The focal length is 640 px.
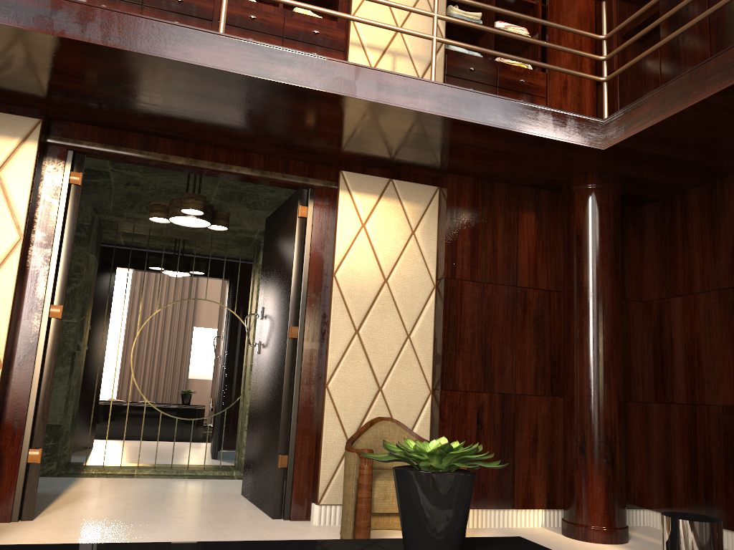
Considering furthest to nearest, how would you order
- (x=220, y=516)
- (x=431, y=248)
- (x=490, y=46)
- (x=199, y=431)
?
(x=199, y=431), (x=490, y=46), (x=431, y=248), (x=220, y=516)

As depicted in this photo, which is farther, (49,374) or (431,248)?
(431,248)

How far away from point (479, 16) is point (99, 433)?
395 centimetres

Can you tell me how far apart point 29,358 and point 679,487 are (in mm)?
3427

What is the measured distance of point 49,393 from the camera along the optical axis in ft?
9.95

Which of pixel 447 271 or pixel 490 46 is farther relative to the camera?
pixel 490 46

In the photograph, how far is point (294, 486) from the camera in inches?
129

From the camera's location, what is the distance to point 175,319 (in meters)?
4.94

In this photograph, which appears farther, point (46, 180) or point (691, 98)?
point (46, 180)

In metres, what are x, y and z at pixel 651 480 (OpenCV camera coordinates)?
(1.65, 1.20, 3.69)

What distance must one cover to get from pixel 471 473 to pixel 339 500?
221cm

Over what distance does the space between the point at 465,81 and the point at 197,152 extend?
1.70 meters

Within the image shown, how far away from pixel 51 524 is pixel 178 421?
196 centimetres

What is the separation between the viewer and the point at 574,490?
3.26 m

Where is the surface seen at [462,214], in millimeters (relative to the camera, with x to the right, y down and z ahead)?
(543, -344, 3605)

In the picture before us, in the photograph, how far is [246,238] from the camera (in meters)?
5.08

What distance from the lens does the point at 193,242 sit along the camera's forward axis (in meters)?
5.08

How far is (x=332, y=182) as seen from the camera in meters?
3.60

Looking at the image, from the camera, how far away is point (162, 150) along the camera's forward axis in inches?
131

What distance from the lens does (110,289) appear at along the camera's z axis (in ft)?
15.8

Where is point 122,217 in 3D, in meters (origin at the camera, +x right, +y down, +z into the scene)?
(-1.82, -0.43, 4.74)

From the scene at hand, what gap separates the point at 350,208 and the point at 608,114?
1.90 m

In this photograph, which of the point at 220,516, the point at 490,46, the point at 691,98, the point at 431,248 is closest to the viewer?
the point at 691,98
